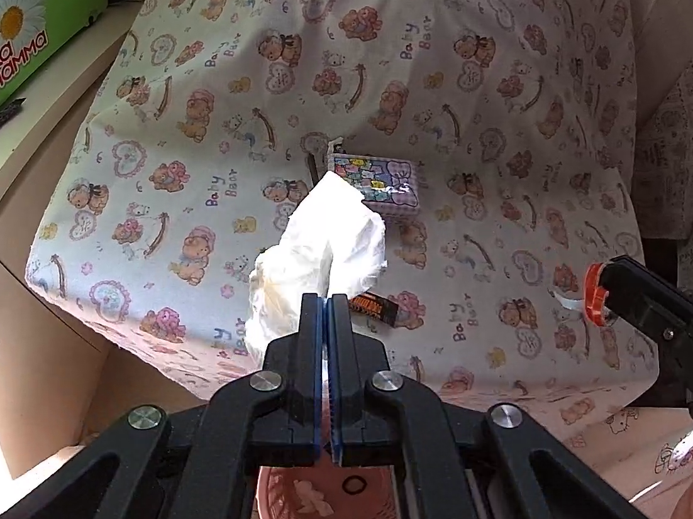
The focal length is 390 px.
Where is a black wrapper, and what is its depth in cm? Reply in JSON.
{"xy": [375, 306], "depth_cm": 25.7}
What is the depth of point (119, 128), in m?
0.31
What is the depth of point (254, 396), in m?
0.07
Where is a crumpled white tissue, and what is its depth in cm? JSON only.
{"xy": [321, 250], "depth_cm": 13.5}
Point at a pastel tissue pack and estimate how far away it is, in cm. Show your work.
Position in the image: (376, 187)
Opposite edges: (327, 167), (418, 196)
Size in the image = sqrt((418 - 327)**2 + (196 - 167)**2) = 96 px
Physical size ~ 7.6 cm
Distance from the camera = focal length * physical size / size in the image = 390 * 7.6 / 96 = 30.9 cm
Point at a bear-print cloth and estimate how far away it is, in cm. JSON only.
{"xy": [383, 36], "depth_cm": 29.4}
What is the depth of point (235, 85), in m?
0.31
